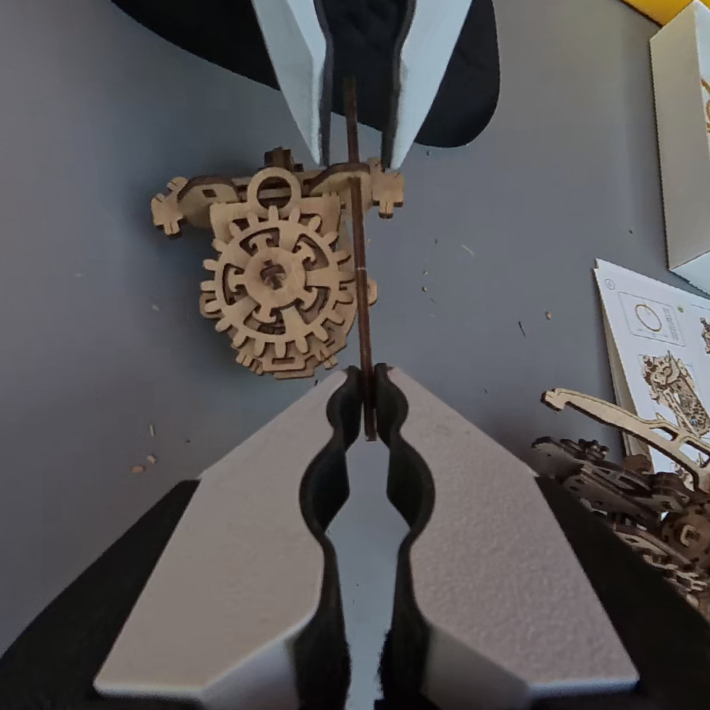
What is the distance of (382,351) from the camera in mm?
214

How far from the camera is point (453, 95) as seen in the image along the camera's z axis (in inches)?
10.08

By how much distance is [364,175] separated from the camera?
0.541ft

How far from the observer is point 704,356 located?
303mm

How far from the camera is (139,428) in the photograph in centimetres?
16.4

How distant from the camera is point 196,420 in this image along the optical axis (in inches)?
6.80

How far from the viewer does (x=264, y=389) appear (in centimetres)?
18.7

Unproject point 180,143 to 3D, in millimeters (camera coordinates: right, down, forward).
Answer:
(-59, -70, 204)

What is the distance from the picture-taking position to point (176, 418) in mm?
170

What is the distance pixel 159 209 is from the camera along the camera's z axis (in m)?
0.178

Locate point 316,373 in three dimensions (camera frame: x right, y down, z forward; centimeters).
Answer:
(-1.3, 0.8, 19.8)
